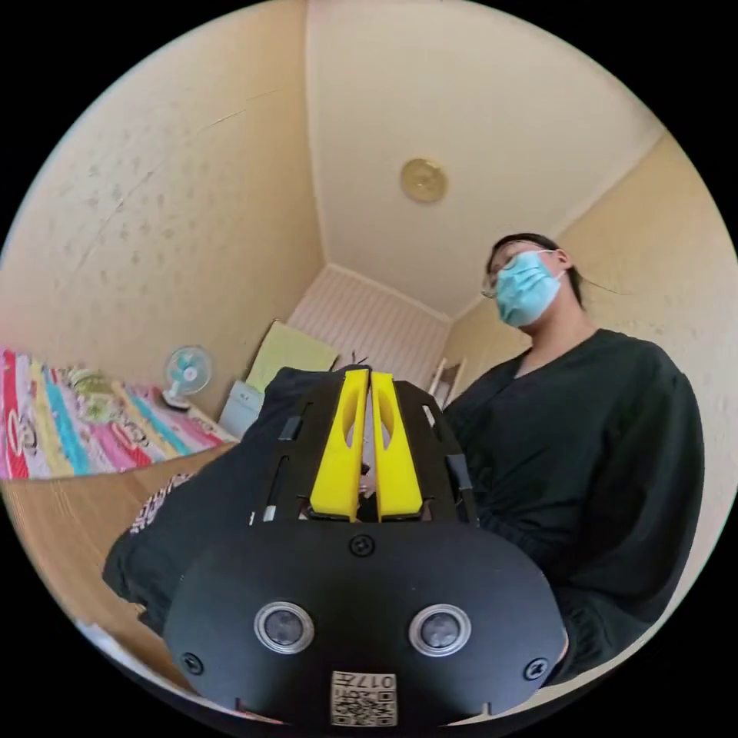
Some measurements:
Question: How far back from the lens is the surface at 350,290? Use a full sentence.
Answer: The surface at 350,290 lies at roughly 3.13 m from the camera.

Question: The surface at 224,211 or the surface at 239,356, farther from camera? Use a full sentence.
Answer: Between the surface at 239,356 and the surface at 224,211, the one that lies farther from the camera is the surface at 239,356.

Question: What's the length of the vector from the surface at 224,211 to the surface at 377,260? Use a full sentence.
Answer: A straight line from the surface at 224,211 to the surface at 377,260 would be 2.03 m long.

Question: Work out how far the surface at 368,349 is from the surface at 423,287. Use a full sentence.
Answer: From the surface at 368,349 to the surface at 423,287 it is 1.16 m.

Question: dist the surface at 350,290 to the surface at 353,236? Use a full sentence.
Answer: As the crow flies, the surface at 350,290 to the surface at 353,236 is 0.87 m.

Question: the depth at the surface at 377,260? Use a full sentence.
Answer: From the lens, the surface at 377,260 is about 2.69 m away.

Question: Is the surface at 368,349 farther from the camera than the surface at 353,236, or is it the other way around? Use a full sentence.
Answer: Of the surface at 368,349 and the surface at 353,236, the one with the larger depth is the surface at 368,349.

Question: How far from the camera would you say the surface at 423,287 is? Use a full sentence.
Answer: From where the picture was taken, the surface at 423,287 is about 2.82 m away.

